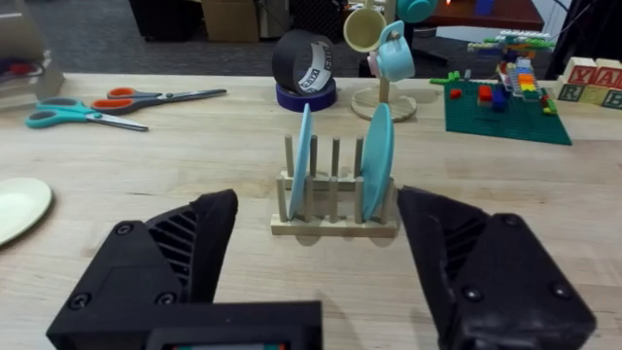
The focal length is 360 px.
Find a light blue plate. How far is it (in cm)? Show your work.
Pixel: (301, 161)
Edge pixels: (293, 215), (309, 107)
Apparent size = sqrt((309 - 293)**2 + (215 - 107)**2) = 109 px
Actual size ~ 10.0 cm
Depth = focal length * actual size / apparent size = 360 * 10.0 / 109 = 33.0 cm
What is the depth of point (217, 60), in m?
2.86
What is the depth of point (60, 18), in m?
3.74
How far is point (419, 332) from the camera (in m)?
0.28
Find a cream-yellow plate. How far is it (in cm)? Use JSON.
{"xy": [24, 192], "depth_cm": 41.3}
